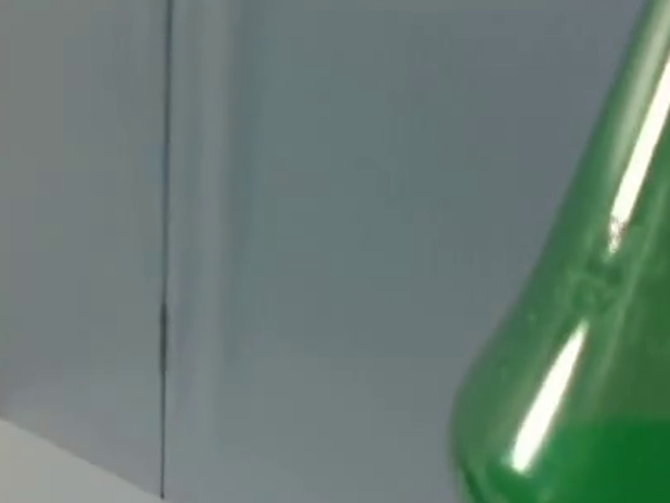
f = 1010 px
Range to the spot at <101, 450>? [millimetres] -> 720 mm, roughly.
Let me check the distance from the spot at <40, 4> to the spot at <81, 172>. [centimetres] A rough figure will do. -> Close to 11 cm.
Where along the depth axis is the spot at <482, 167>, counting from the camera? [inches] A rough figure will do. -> Close to 19 in.
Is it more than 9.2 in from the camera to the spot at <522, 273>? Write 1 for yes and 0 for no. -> 1
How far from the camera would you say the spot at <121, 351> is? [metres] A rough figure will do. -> 0.68 m, roughly.
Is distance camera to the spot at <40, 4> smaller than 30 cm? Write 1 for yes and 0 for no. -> 0
